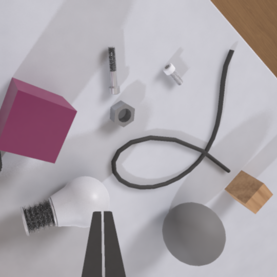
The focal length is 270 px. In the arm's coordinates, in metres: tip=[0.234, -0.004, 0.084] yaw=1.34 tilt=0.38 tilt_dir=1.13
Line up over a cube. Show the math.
Cube: at (33, 122)
Going straight down, the gripper lands at: (53, 133)
Offset right in the picture ≈ -0.012 m
Offset up in the picture ≈ 0.011 m
Picture right, in the arm's axes = (cos(yaw), sin(yaw)) = (cos(1.34), sin(1.34)) = (0.229, 0.973)
Picture up, in the arm's axes = (-sin(yaw), cos(yaw)) = (-0.973, 0.229)
Move = offset right × picture right + offset up × picture up = -0.012 × (0.229, 0.973) + 0.011 × (-0.973, 0.229) = (-0.013, -0.009) m
Target = tip + move = (0.234, -0.004) + (-0.013, -0.009) = (0.221, -0.013) m
Distance to move = √((-0.013)² + (-0.009)²) = 0.016 m
Lined up before the move (within 0.02 m)? 0.016 < 0.02, so yes
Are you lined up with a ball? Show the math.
Ball: at (194, 234)
Going straight down, the gripper lands at: (53, 133)
Offset right in the picture ≈ 0.129 m
Offset up in the picture ≈ -0.128 m
Picture right, in the arm's axes = (cos(yaw), sin(yaw)) = (cos(1.34), sin(1.34)) = (0.229, 0.973)
Picture up, in the arm's axes = (-sin(yaw), cos(yaw)) = (-0.973, 0.229)
Move = offset right × picture right + offset up × picture up = 0.129 × (0.229, 0.973) + (-0.128) × (-0.973, 0.229) = (0.154, 0.096) m
Target = tip + move = (0.234, -0.004) + (0.154, 0.096) = (0.388, 0.092) m
Distance to move = √(0.154² + 0.096²) = 0.181 m
Lined up (within 0.02 m)? 0.181 ≥ 0.02, so no
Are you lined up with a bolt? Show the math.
Bolt: at (113, 72)
Going straight down, the gripper lands at: (53, 133)
Offset right in the picture ≈ 0.061 m
Offset up in the picture ≈ 0.031 m
Picture right, in the arm's axes = (cos(yaw), sin(yaw)) = (cos(1.34), sin(1.34)) = (0.229, 0.973)
Picture up, in the arm's axes = (-sin(yaw), cos(yaw)) = (-0.973, 0.229)
Move = offset right × picture right + offset up × picture up = 0.061 × (0.229, 0.973) + 0.031 × (-0.973, 0.229) = (-0.016, 0.066) m
Target = tip + move = (0.234, -0.004) + (-0.016, 0.066) = (0.218, 0.062) m
Distance to move = √((-0.016)² + 0.066²) = 0.068 m
Lined up (within 0.02 m)? 0.068 ≥ 0.02, so no
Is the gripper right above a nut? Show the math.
Nut: at (126, 117)
Going straight down, the gripper lands at: (53, 133)
Offset right in the picture ≈ 0.075 m
Offset up in the picture ≈ -0.012 m, ignoring height (the point only appears above the landing spot because of the viewpoint)
Picture right, in the arm's axes = (cos(yaw), sin(yaw)) = (cos(1.34), sin(1.34)) = (0.229, 0.973)
Picture up, in the arm's axes = (-sin(yaw), cos(yaw)) = (-0.973, 0.229)
Move = offset right × picture right + offset up × picture up = 0.075 × (0.229, 0.973) + (-0.012) × (-0.973, 0.229) = (0.029, 0.070) m
Target = tip + move = (0.234, -0.004) + (0.029, 0.070) = (0.263, 0.066) m
Distance to move = √(0.029² + 0.070²) = 0.076 m
Lined up (within 0.02 m)? 0.076 ≥ 0.02, so no
